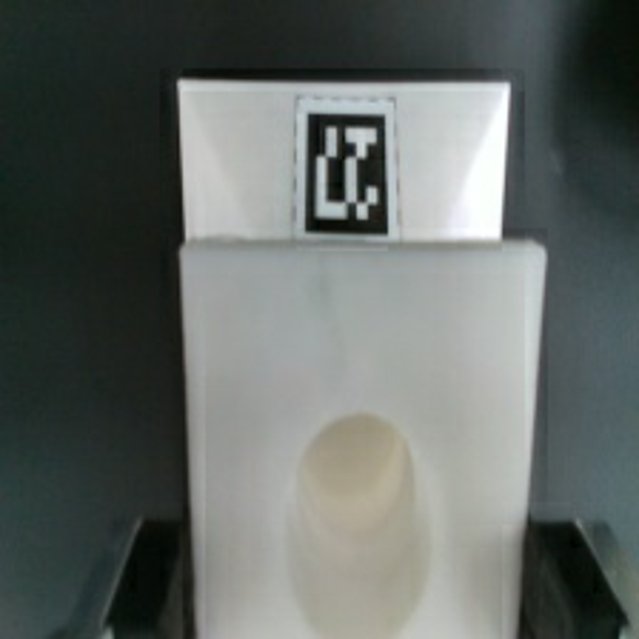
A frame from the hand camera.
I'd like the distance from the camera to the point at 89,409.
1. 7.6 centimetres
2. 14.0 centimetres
2. 14.0 centimetres
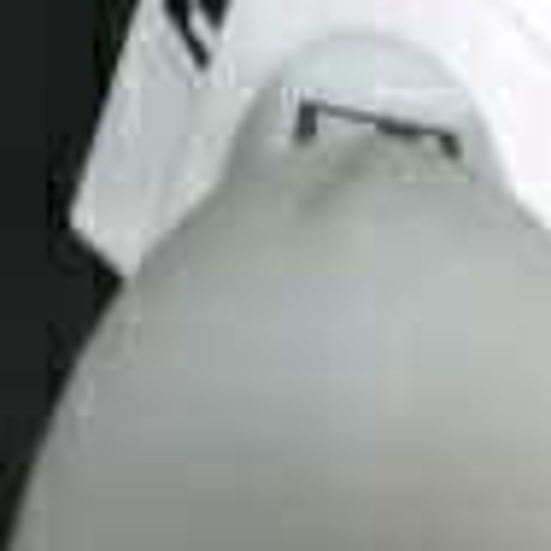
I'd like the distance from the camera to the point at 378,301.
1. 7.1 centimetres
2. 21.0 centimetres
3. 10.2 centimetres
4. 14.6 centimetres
1. 7.1 centimetres
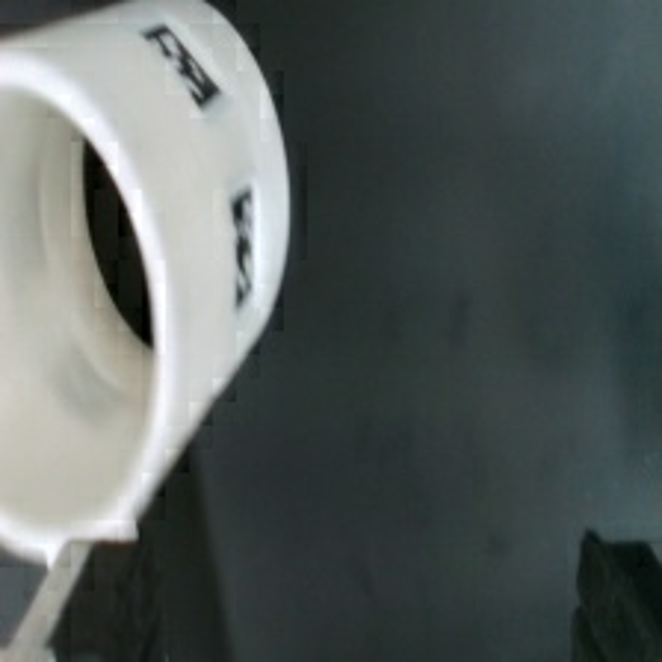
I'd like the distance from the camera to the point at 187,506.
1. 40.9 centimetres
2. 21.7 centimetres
2. 21.7 centimetres
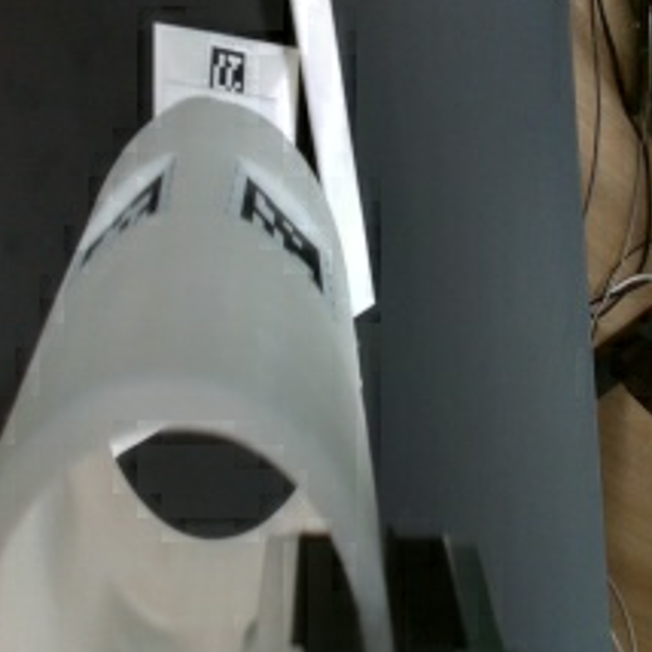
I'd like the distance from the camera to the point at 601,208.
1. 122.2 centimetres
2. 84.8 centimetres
1. 122.2 centimetres
